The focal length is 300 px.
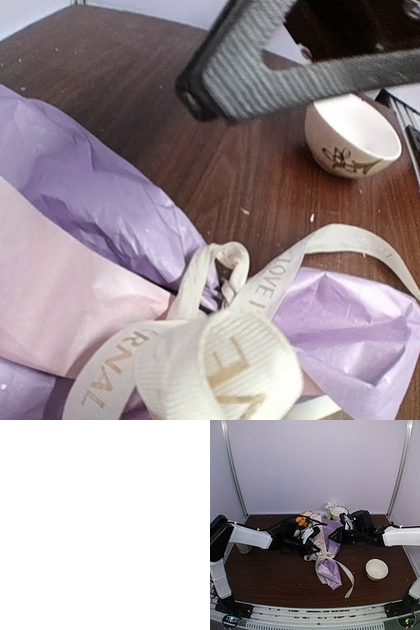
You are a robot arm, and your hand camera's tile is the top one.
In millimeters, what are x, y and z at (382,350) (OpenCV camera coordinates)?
(89, 71, 124)

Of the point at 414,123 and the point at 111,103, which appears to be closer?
the point at 111,103

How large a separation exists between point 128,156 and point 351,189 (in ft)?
0.799

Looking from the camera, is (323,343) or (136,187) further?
(136,187)

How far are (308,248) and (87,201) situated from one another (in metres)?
0.185

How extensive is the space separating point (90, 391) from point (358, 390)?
0.108 m

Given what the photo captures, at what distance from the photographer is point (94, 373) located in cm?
9.1

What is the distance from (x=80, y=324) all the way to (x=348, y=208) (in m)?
0.280

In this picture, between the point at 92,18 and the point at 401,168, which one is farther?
the point at 92,18

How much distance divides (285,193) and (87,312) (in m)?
0.221

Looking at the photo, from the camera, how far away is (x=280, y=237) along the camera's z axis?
0.251m

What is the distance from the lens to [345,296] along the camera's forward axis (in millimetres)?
161

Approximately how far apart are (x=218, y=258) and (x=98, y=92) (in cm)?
26.0

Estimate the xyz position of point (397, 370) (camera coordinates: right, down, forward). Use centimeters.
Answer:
(9.0, 7.5, 10.8)

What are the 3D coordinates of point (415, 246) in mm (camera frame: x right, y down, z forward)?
(241, 41, 290)

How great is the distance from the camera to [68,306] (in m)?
0.103

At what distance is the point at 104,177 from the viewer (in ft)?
0.507

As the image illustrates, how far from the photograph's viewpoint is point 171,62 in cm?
38.5

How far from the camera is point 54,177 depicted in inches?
5.81

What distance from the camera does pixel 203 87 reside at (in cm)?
6.3

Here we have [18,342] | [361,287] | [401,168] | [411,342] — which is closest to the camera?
[18,342]

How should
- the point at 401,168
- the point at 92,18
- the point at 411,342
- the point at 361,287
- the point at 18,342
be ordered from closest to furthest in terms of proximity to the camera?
the point at 18,342, the point at 411,342, the point at 361,287, the point at 401,168, the point at 92,18

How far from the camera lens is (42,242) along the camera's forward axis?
0.094 metres
